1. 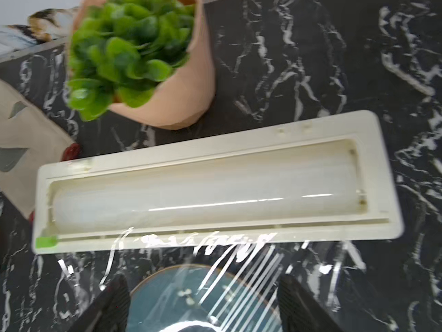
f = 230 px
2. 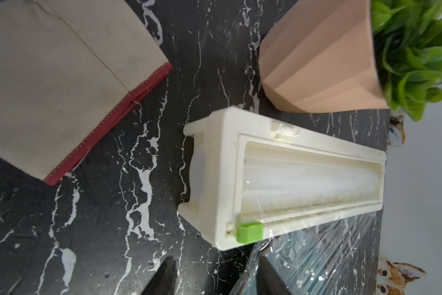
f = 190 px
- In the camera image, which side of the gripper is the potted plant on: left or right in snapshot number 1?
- left
